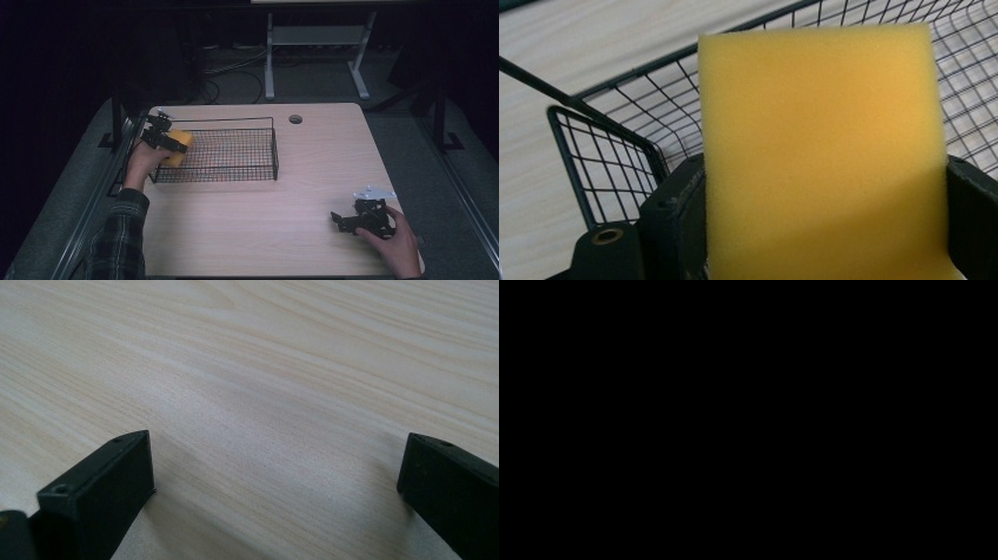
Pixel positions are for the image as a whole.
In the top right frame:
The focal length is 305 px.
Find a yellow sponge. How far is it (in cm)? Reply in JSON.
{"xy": [820, 171], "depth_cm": 8.1}
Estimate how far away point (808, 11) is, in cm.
20.7
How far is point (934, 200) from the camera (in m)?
0.083
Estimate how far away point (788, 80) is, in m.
0.081
